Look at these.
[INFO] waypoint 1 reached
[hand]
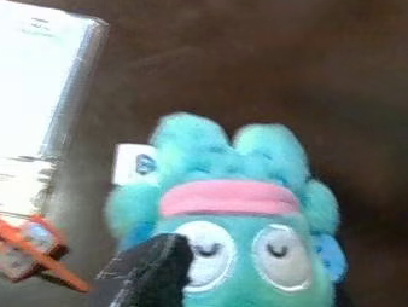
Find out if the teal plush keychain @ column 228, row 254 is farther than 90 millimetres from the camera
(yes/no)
yes
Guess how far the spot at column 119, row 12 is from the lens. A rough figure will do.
279 millimetres
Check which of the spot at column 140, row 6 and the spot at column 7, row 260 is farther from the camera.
the spot at column 140, row 6
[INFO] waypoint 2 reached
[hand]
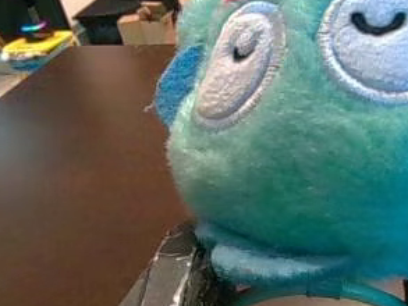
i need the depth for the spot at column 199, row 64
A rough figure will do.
102 millimetres
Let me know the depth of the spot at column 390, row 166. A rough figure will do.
69 millimetres
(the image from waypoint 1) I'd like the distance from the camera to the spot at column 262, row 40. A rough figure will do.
270 millimetres
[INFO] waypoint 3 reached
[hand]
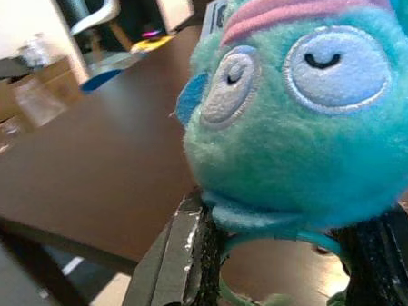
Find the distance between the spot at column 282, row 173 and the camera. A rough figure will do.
73 millimetres
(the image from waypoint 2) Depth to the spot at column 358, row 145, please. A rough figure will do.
71 millimetres
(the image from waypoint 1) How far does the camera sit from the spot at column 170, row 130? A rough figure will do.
192 millimetres
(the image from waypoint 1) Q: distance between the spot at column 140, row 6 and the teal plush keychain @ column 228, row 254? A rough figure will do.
179 millimetres
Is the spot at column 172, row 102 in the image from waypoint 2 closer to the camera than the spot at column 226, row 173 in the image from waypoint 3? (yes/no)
no
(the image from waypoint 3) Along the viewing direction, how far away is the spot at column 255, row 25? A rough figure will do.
83 millimetres
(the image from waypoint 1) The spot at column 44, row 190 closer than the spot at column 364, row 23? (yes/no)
yes
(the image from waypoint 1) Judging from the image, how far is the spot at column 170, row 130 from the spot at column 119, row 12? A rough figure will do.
115 millimetres
